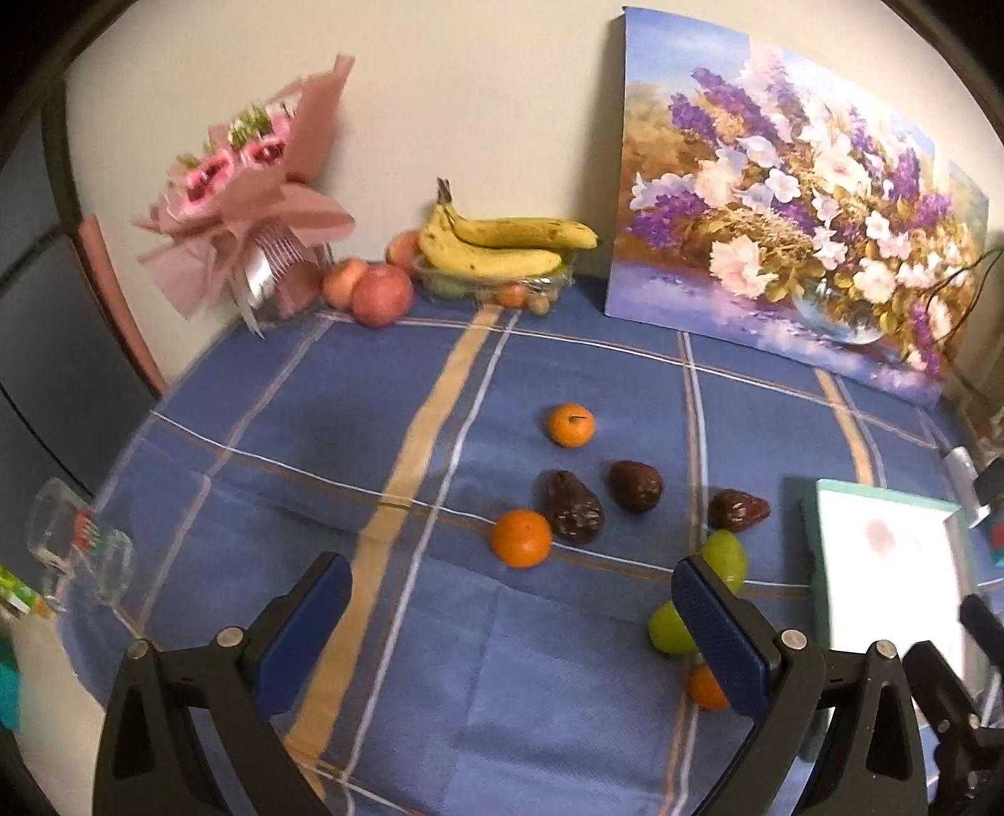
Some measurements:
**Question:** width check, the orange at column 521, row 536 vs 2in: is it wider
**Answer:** Nope.

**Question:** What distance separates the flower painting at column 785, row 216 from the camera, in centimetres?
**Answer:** Approximately 28.3cm.

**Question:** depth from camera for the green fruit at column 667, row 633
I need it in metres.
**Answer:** Approximately 0.188m.

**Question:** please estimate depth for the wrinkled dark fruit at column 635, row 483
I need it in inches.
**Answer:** Approximately 10.0in.

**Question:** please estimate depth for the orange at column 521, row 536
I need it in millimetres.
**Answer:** Approximately 229mm.

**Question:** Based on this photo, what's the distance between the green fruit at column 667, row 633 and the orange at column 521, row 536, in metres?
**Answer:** Approximately 0.107m.

